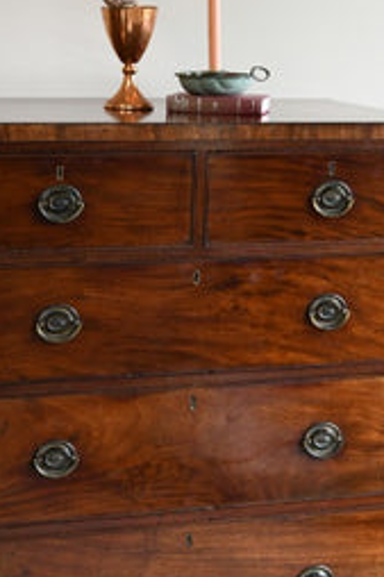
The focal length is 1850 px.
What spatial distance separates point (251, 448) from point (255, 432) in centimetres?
3

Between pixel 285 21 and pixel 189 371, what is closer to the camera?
pixel 189 371

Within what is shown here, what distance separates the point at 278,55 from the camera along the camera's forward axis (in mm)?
3888

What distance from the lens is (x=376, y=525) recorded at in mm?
3387

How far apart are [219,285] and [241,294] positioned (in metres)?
0.05

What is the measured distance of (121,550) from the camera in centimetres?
322

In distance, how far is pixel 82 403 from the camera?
3.15 meters

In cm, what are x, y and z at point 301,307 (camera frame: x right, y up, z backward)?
(19, -3, -325)

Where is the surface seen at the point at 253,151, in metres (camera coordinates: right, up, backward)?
(0.10, 0.24, -3.16)

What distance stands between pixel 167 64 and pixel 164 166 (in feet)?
2.43

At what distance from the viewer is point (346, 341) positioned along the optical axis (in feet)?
10.8

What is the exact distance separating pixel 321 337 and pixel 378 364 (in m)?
0.13

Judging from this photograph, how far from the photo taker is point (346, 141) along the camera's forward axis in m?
3.22

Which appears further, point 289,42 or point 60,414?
point 289,42

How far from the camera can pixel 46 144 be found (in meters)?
3.02

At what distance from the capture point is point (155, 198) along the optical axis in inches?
123

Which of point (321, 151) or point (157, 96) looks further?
point (157, 96)

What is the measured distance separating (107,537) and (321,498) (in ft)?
1.33

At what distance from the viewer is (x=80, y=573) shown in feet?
10.5

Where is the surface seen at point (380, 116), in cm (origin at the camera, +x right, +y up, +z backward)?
(35, 32, -346)

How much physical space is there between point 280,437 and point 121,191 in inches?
21.3
